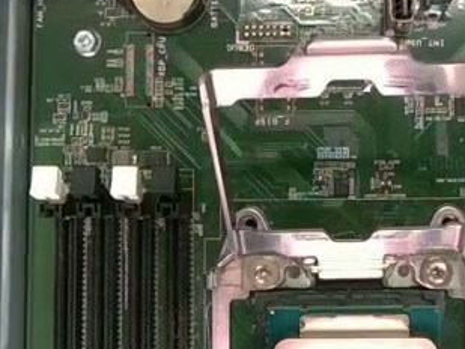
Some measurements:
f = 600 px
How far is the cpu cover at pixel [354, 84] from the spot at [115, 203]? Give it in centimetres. Approximately 7.3 cm
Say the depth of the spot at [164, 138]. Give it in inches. Approximately 6.8 in
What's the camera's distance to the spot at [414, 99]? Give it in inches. Approximately 6.4 in
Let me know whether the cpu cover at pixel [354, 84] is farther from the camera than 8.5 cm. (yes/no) Yes
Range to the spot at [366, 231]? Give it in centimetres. Approximately 16.4 cm
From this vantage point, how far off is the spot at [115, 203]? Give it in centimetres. Approximately 16.5 cm
